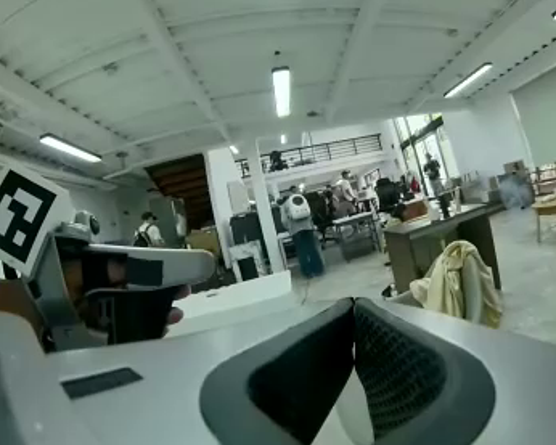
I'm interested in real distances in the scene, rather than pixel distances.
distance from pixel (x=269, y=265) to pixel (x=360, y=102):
3.41 m
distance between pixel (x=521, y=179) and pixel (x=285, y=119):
4.64 m
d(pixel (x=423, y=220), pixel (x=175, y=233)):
4.42 m
